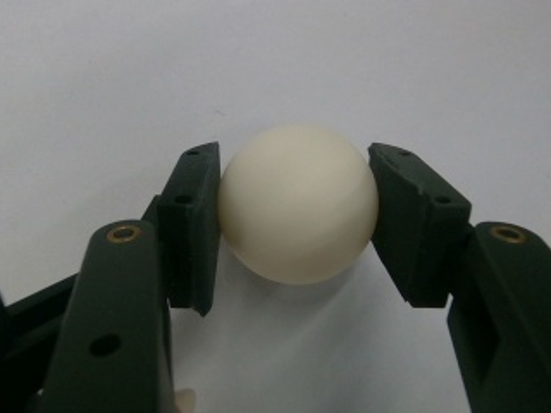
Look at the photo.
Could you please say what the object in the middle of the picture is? It is a plain off-white ball.
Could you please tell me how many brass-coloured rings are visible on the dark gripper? Two
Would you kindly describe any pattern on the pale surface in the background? Plain, with no pattern
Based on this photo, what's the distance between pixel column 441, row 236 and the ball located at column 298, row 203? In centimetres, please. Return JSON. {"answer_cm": 3.1}
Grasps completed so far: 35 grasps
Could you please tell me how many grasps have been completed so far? 35 grasps
